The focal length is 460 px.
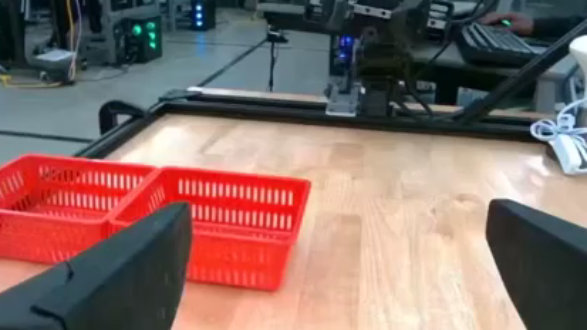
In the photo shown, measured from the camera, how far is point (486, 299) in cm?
38.3

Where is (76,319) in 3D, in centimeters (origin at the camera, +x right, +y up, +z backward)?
(-2.9, -2.1, -6.3)

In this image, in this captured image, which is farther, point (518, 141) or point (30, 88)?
point (30, 88)

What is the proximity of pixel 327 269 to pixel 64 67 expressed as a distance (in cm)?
423.8

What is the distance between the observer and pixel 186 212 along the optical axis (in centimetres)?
10.4

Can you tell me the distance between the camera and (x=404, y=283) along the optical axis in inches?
15.71

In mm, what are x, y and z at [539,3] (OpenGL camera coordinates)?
(884, 579, -1605)

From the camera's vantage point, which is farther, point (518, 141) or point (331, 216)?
point (518, 141)

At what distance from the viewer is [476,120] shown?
727 millimetres

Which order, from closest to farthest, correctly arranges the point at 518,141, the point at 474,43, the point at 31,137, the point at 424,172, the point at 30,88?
the point at 424,172, the point at 518,141, the point at 474,43, the point at 31,137, the point at 30,88

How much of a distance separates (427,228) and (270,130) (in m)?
0.334

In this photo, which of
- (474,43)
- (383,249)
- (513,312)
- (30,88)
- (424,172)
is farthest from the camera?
(30,88)

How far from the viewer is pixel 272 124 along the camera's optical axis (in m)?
0.759

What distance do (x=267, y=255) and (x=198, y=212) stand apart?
125mm

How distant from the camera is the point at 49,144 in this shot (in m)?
2.758

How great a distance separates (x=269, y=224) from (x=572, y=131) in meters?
0.458

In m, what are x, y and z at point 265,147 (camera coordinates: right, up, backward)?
(-0.041, 0.027, -0.674)

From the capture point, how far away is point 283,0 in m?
1.225

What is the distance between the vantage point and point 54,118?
3.185 metres

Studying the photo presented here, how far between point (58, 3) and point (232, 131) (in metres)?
4.247

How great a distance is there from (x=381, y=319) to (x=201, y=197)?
21.0cm

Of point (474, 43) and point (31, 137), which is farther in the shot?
point (31, 137)

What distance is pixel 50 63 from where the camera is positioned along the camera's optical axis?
3.959 meters
